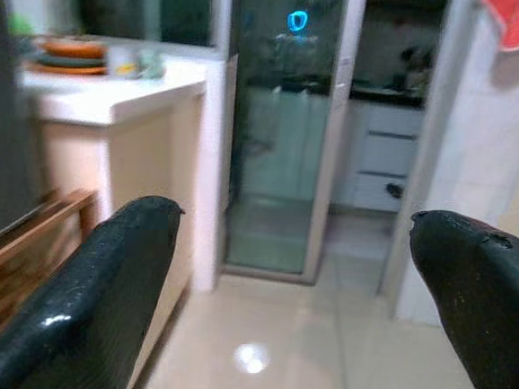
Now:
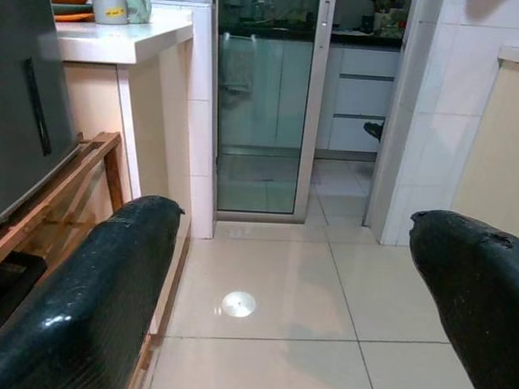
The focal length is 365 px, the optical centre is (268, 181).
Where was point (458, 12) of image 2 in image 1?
[482, 80]
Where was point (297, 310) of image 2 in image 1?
[287, 388]
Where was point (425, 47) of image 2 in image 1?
[446, 112]
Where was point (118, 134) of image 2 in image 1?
[94, 192]
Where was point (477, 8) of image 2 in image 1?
[503, 78]
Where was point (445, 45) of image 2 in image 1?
[468, 112]
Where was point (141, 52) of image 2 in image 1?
[125, 111]
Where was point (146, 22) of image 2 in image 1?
[159, 76]
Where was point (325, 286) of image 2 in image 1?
[324, 362]
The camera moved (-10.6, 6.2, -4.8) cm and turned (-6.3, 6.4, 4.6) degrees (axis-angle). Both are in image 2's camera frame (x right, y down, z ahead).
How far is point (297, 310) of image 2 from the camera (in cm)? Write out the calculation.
Same point in image 1: (287, 388)
Lens distortion: small
Corrected for the turn = (287, 388) rotated by (6.3, -6.4, -4.6) degrees = (260, 337)
Shift in x = 260 − 297 = -37 px
Pixels from centre = 260 − 268 = -8 px
Depth = (focal length × move right − pixels from centre × move ahead) / shift = (365 × (-10.6) − (-8) × (-4.8)) / (-37) = (-3869 − 38.4) / (-37) = -3907.4 / (-37) = 105.6 cm
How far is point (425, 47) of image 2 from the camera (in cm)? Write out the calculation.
Same point in image 1: (446, 112)
Lens distortion: small
Corrected for the turn = (446, 112) rotated by (6.3, -6.4, -4.6) degrees = (395, 61)
Shift in x = 395 − 425 = -30 px
Pixels from centre = 395 − 268 = 127 px
Depth = (focal length × move right − pixels from centre × move ahead) / shift = (365 × (-10.6) − 127 × (-4.8)) / (-30) = (-3869 − (-609.6)) / (-30) = -3259.4 / (-30) = 108.6 cm
